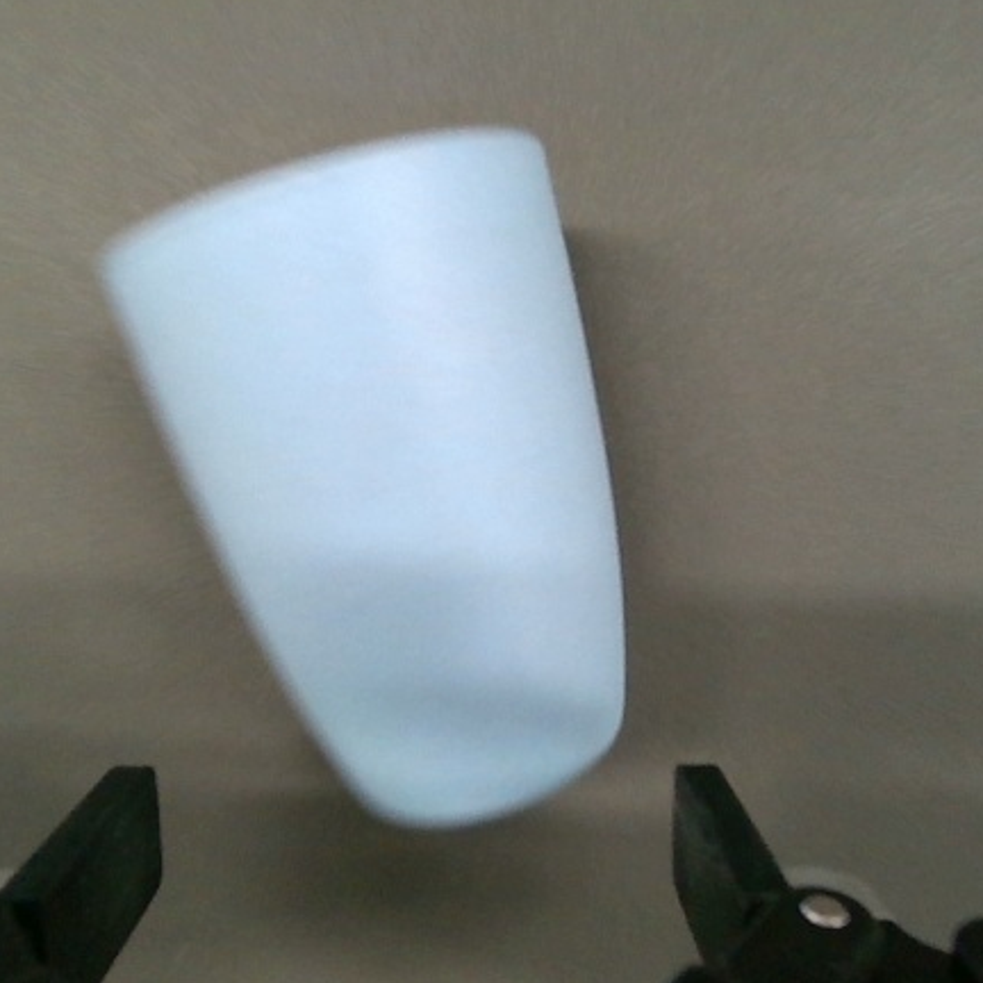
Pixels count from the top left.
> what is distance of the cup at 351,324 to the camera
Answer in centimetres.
13.1 centimetres
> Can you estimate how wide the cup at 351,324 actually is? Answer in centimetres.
7.1 centimetres
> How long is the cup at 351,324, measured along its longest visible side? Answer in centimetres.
11.7 centimetres
